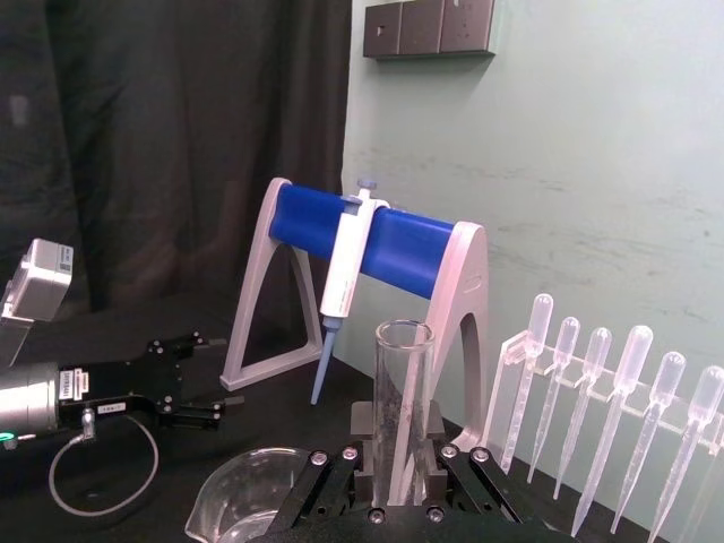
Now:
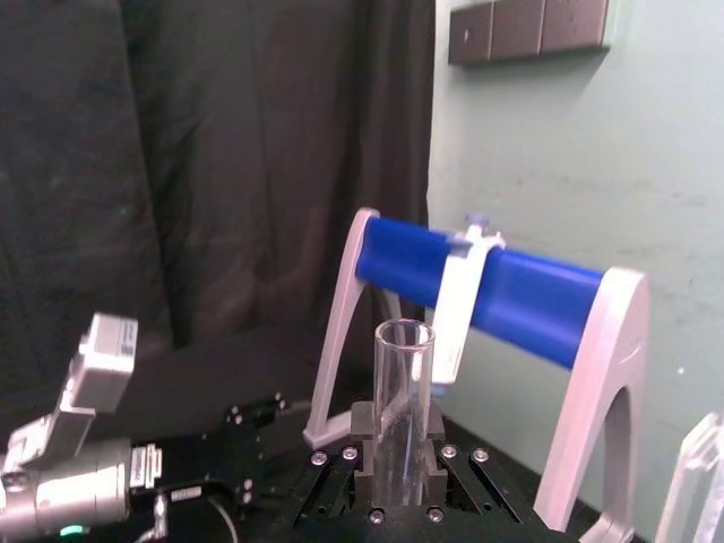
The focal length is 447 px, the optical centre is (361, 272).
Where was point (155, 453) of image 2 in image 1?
[82, 374]
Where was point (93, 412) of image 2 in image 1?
[32, 320]
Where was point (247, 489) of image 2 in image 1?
[167, 402]
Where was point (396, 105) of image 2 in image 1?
[315, 90]
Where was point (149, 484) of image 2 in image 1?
[78, 398]
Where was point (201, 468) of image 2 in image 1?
[126, 387]
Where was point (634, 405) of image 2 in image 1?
[479, 330]
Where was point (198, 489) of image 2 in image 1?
[122, 404]
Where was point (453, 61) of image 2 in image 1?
[367, 54]
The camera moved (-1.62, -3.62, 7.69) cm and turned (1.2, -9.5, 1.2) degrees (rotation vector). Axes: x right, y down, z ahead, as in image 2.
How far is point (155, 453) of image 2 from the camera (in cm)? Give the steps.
Match in image 1: (82, 374)
Lens distortion: small
Corrected for the turn = (82, 374) rotated by (-1.2, 9.5, -1.2) degrees = (177, 380)
Disparity in y = 380 - 453 = -73 px
Pixels from centre = 380 - 272 = 108 px
Depth = (focal length · move down - pixels from centre · move ahead) / disparity = (447 · (-3.62) - 108 · 7.69) / (-73) = (-1618.14 - 830.52) / (-73) = -2448.66 / (-73) = 33.5 cm
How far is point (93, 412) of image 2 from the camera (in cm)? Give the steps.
Match in image 1: (32, 320)
Lens distortion: small
Corrected for the turn = (32, 320) rotated by (-1.2, 9.5, -1.2) degrees = (135, 330)
Disparity in y = 330 - 412 = -82 px
Pixels from centre = 330 - 272 = 58 px
Depth = (focal length · move down - pixels from centre · move ahead) / disparity = (447 · (-3.62) - 58 · 7.69) / (-82) = (-1618.14 - 446.02) / (-82) = -2064.16 / (-82) = 25.2 cm
